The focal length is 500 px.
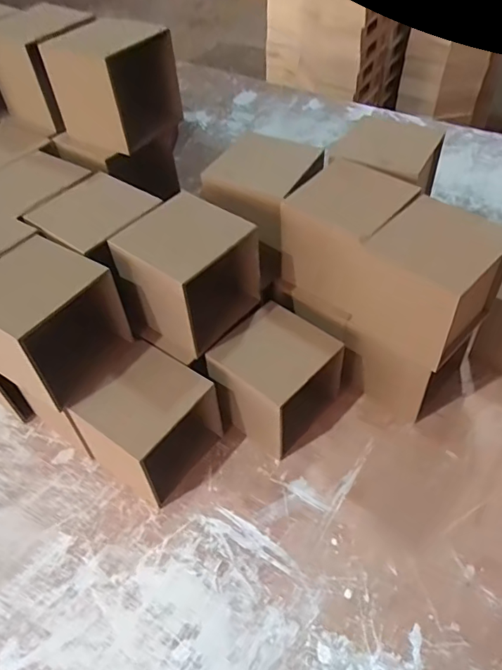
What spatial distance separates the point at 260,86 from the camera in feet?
4.022

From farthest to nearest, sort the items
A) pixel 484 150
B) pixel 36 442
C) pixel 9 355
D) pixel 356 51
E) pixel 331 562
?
pixel 356 51 > pixel 484 150 > pixel 36 442 > pixel 9 355 > pixel 331 562

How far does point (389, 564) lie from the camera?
0.498 meters

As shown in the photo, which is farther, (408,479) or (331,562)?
(408,479)

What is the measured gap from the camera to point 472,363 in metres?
0.650

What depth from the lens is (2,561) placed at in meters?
0.516

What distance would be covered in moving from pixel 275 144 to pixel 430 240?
0.703ft

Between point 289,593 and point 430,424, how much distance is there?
0.826ft

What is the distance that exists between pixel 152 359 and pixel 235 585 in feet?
0.804

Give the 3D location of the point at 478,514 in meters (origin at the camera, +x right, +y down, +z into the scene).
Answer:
(0.236, 0.187, 0.520)

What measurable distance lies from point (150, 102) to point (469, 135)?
2.267 ft

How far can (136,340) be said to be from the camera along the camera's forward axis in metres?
0.557

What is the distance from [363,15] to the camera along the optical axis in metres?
1.379

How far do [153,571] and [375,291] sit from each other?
37.1 cm

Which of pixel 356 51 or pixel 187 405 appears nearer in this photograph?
pixel 187 405

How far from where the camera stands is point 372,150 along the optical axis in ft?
1.998

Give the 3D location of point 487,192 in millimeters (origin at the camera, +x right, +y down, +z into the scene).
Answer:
(414, -250, 880)

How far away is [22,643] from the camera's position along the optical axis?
46.6 centimetres

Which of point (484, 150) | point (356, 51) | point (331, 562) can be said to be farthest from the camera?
point (356, 51)

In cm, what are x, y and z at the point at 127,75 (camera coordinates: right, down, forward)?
(-13.9, -29.2, 56.6)

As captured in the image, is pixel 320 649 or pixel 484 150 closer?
pixel 320 649

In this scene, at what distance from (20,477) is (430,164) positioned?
0.620 meters

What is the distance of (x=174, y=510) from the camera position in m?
0.546
